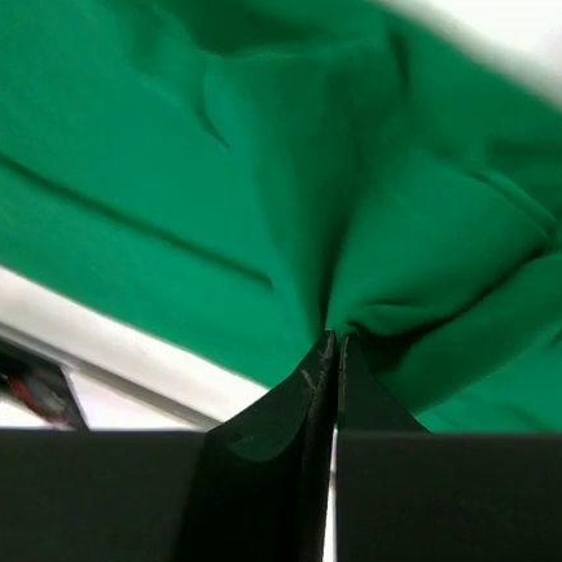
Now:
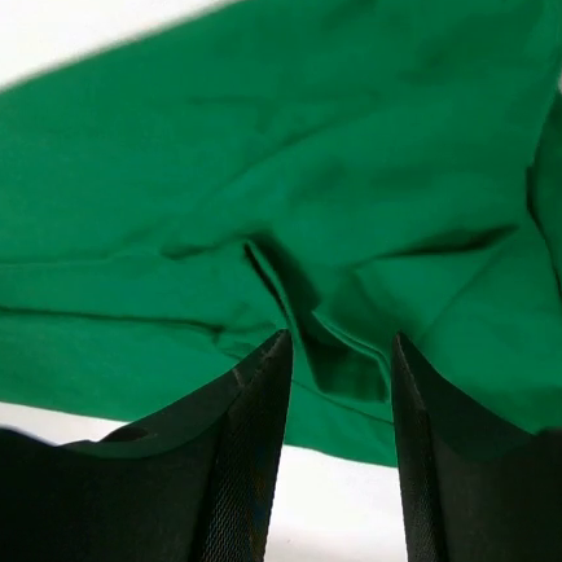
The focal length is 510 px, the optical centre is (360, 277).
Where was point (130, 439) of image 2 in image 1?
on the gripper
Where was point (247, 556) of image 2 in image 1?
on the gripper
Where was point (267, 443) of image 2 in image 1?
on the gripper
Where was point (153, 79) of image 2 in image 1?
out of view
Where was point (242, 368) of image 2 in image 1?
on the gripper
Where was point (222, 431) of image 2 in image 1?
on the gripper
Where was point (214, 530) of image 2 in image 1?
on the gripper
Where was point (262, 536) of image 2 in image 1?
on the gripper
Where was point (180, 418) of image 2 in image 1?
on the gripper
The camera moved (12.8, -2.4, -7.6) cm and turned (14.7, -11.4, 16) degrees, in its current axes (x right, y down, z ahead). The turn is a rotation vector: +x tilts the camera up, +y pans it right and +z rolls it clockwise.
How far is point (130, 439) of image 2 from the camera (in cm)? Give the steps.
Match in image 1: it moves with the camera, so can't triangulate
Estimated depth ≈ 7.3 cm
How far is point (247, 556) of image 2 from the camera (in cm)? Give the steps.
Match in image 1: it moves with the camera, so can't triangulate
Estimated depth ≈ 9.7 cm
